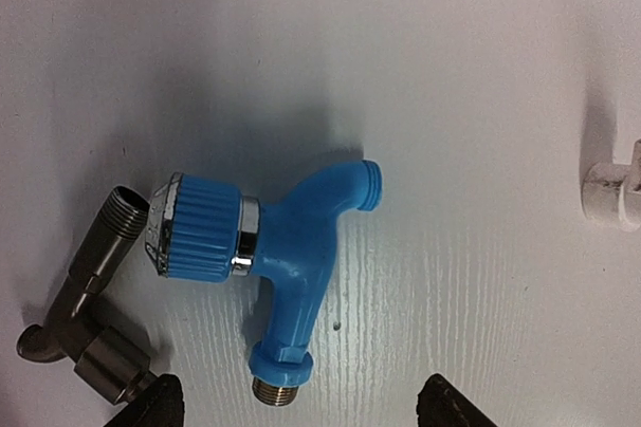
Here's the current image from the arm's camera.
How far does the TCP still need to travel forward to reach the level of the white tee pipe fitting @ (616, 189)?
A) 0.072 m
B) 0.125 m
A
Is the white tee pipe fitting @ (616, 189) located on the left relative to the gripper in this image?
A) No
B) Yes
A
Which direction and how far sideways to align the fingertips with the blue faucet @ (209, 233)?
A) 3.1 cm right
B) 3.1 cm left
B
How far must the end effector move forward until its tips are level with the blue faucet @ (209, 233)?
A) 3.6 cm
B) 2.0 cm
A
